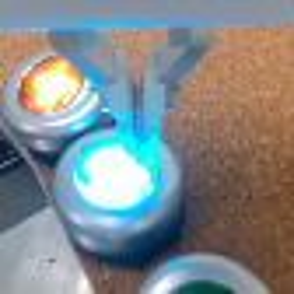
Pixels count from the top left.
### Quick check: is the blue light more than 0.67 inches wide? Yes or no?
yes

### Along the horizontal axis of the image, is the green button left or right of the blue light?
right

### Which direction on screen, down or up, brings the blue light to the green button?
down

